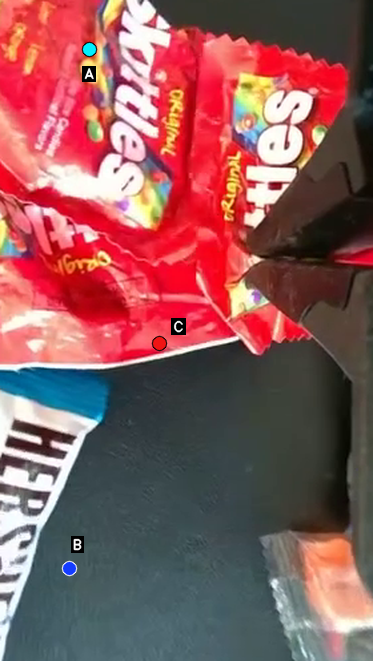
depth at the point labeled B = 10.5cm
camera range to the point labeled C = 10.6cm
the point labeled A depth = 9.4cm
